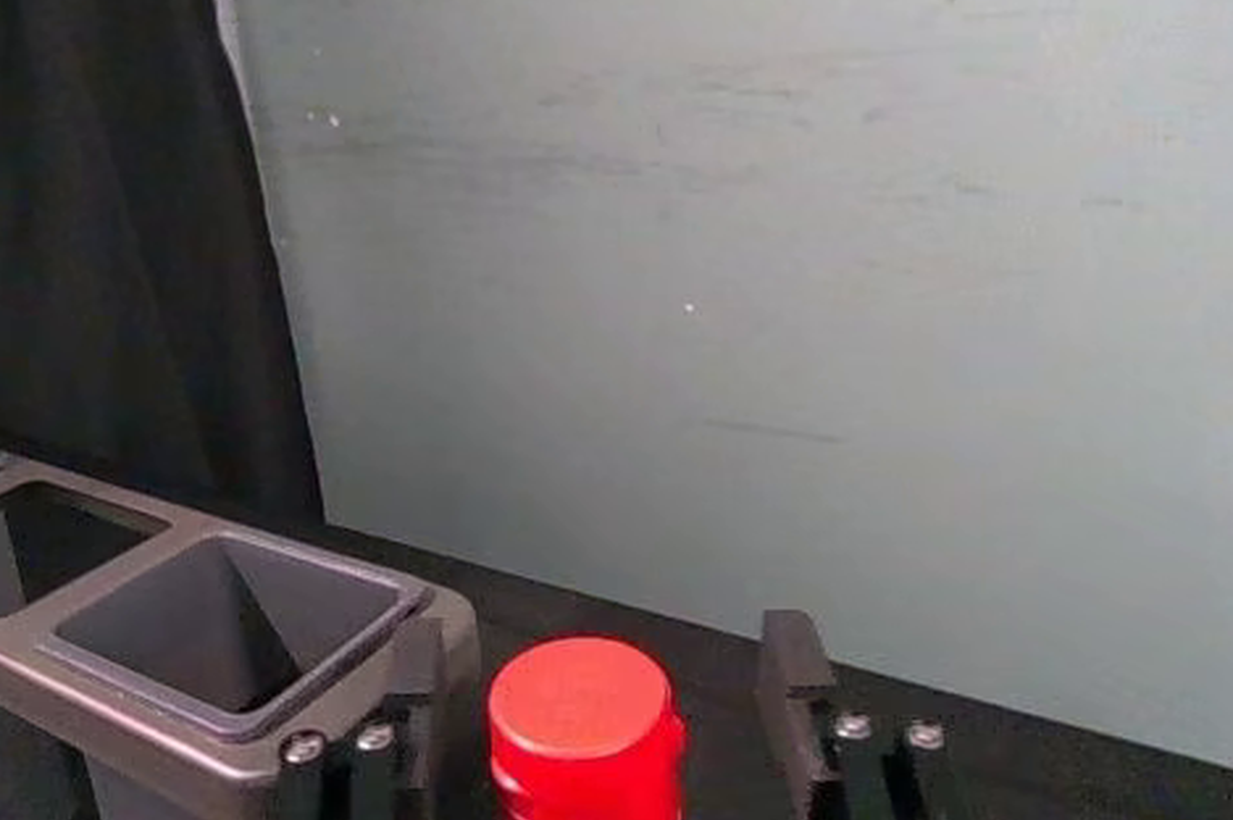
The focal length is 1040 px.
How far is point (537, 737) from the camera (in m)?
0.16
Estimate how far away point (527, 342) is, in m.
0.85
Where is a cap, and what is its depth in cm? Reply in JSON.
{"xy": [582, 718], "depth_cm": 16.2}
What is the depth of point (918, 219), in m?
0.65
